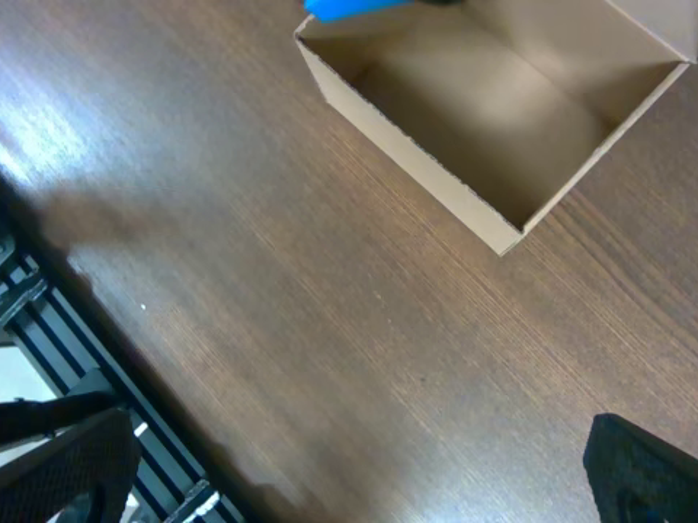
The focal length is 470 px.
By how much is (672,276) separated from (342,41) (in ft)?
0.964

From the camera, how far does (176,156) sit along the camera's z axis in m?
0.422

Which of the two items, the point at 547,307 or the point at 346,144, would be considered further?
the point at 346,144

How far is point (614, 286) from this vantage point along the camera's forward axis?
0.342 meters

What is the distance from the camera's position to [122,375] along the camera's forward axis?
1.275ft

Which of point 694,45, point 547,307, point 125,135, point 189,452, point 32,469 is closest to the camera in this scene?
point 32,469

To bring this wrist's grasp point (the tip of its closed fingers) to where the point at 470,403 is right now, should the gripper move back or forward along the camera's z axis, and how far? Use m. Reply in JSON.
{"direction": "forward", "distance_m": 0.258}

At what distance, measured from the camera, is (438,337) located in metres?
0.362

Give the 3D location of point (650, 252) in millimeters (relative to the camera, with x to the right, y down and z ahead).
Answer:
(223, -7, 340)

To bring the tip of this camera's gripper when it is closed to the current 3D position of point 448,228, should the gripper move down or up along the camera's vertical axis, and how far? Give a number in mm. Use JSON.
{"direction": "up", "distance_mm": 60}

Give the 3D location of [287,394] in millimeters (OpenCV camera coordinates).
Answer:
(-49, 107, 380)

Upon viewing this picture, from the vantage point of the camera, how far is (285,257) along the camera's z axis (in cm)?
39.3

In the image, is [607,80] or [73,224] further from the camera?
[73,224]

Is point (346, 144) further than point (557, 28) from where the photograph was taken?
Yes

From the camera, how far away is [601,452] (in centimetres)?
8.8

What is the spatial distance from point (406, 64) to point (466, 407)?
280 mm

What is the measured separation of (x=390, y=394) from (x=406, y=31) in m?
0.297

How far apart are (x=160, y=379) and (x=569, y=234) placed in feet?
1.151

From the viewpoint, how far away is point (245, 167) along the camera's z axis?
40.8 centimetres

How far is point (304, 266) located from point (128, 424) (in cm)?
29.6

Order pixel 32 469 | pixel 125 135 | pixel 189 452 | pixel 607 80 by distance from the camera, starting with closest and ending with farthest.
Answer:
pixel 32 469 < pixel 607 80 < pixel 189 452 < pixel 125 135

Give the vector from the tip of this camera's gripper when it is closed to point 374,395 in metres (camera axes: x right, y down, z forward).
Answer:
(0.017, 0.070, 0.272)

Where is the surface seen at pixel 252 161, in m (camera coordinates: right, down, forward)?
(-0.082, -0.085, 0.407)

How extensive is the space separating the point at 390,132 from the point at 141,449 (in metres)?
0.311

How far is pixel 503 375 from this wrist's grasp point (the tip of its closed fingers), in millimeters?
284

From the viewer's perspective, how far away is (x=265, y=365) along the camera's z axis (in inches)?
15.20

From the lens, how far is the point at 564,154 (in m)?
0.358
